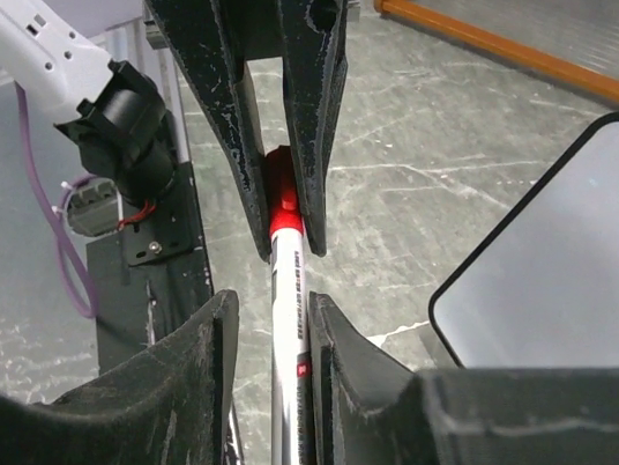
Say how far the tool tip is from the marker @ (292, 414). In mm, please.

40 millimeters

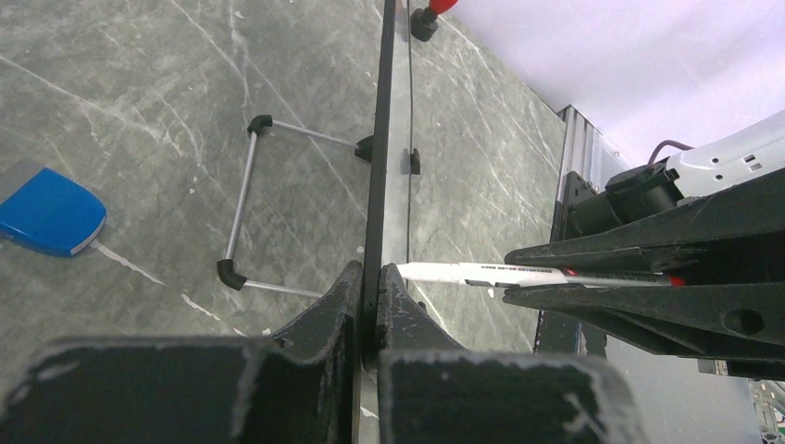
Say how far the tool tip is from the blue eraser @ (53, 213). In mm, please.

209 millimeters

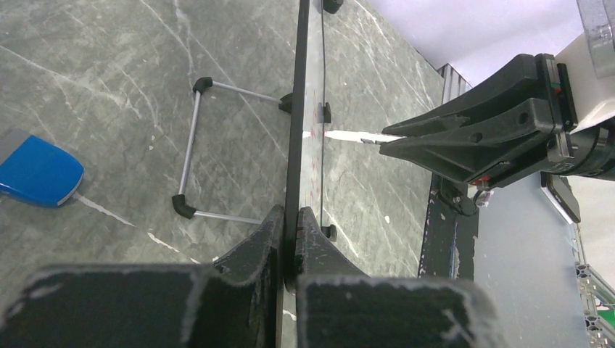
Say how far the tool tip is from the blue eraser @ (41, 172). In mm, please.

199 millimeters

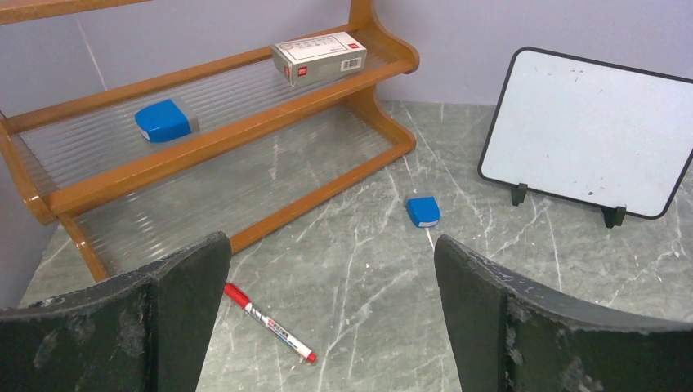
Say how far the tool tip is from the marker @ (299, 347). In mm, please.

285 millimeters

